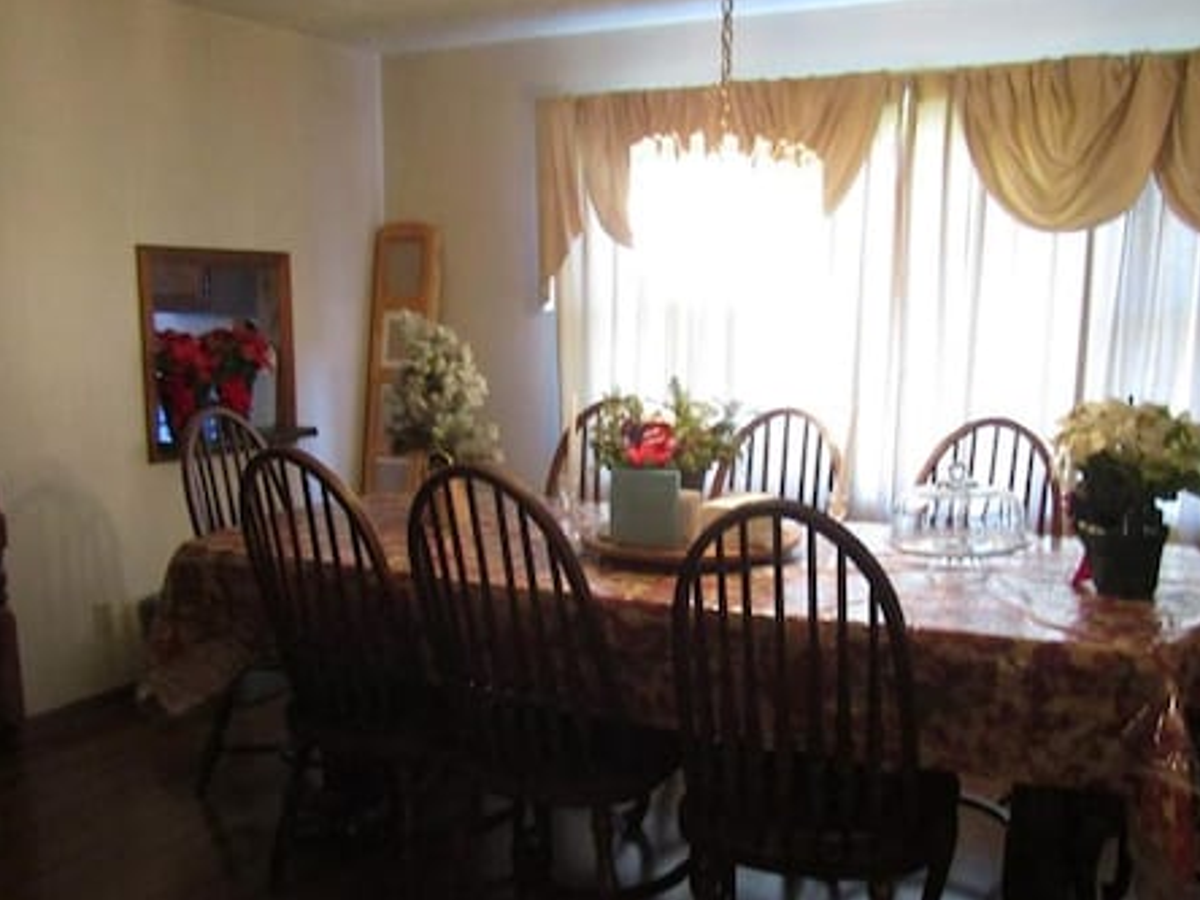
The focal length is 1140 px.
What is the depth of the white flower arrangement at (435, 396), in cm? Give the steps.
Opposite edges: (430, 319), (430, 460)
Physical span: about 34.3 cm
Span in pixels = 460 - 319 = 141 px
Depth = focal length * physical span / span in pixels = 1140 * 34.3 / 141 = 277.3 cm
